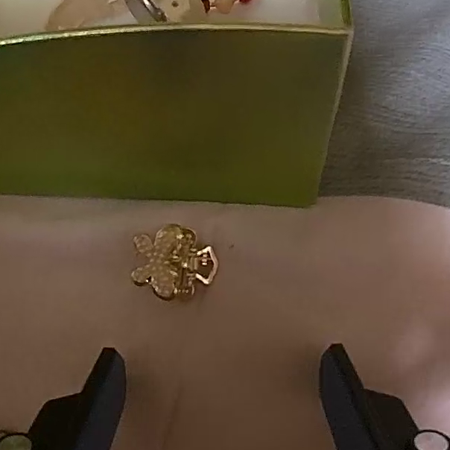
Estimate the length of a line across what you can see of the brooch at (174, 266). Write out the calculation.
Physical size ≈ 2.1 cm
Opposite edges: (172, 299), (178, 224)
Size in pixels = sqrt((178 - 172)^2 + (299 - 224)^2) = 75 px
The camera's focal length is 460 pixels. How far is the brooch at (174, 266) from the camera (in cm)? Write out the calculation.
Depth = focal length * physical size / size in pixels = 460 * 2.1 / 75 = 12.9 cm
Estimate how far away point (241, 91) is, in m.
0.097
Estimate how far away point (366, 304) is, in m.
0.131
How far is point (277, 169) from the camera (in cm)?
12.6
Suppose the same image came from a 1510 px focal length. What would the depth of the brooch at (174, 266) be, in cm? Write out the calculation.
Depth = focal length * physical size / size in pixels = 1510 * 2.1 / 75 = 42.3 cm
